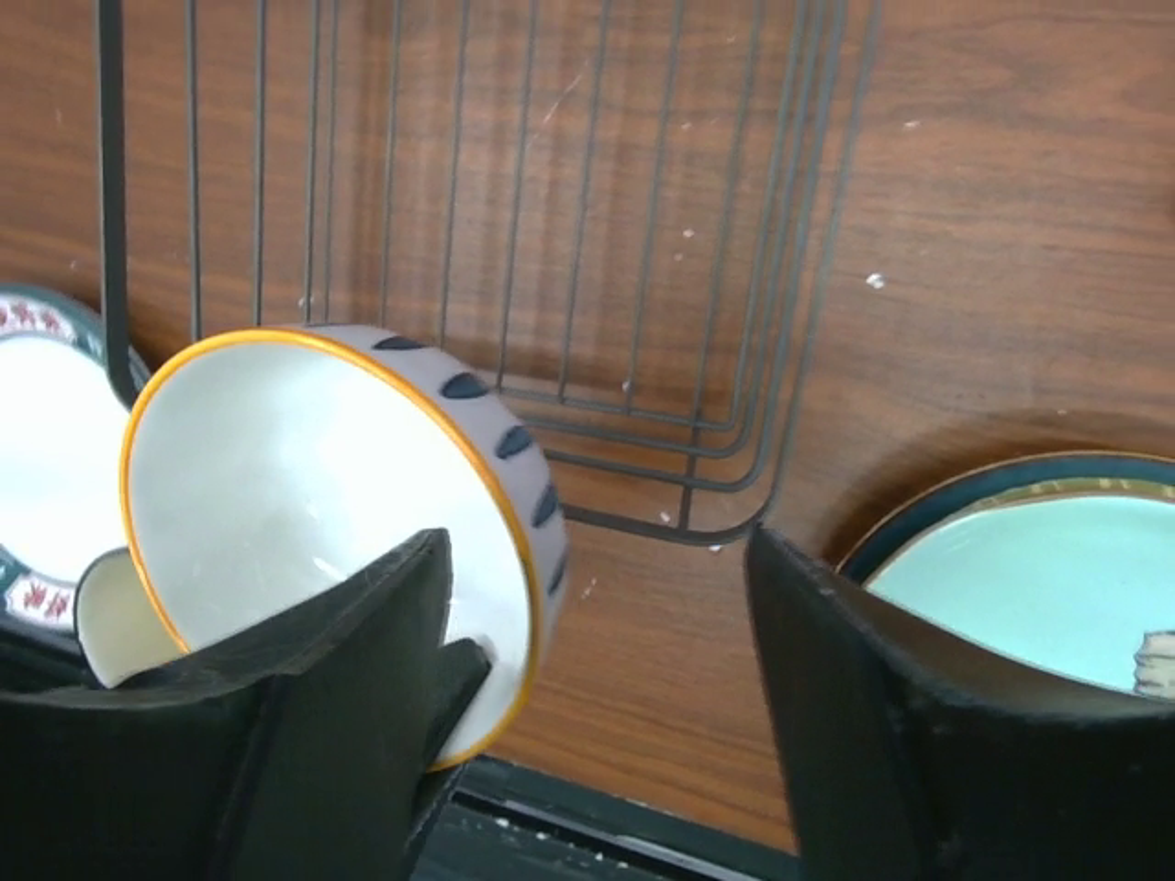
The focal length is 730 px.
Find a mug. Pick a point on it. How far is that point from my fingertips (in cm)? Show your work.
Where the fingertips would meet: pixel (595, 539), depth ≈ 14.9 cm
Mug: pixel (290, 450), depth ≈ 18.9 cm
Forward = object depth − fingertip depth = 18.9 − 14.9 = 4.0 cm
Right of the fingertips ≈ -8.0 cm
Down from the fingertips ≈ -1.8 cm
Straight-line distance = √(forward² + right² + down²) = √(4.0² + (-8.0)² + (-1.8)²) = 9.1 cm
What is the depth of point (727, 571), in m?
0.345
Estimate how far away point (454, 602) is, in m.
0.196
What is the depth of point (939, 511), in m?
0.279
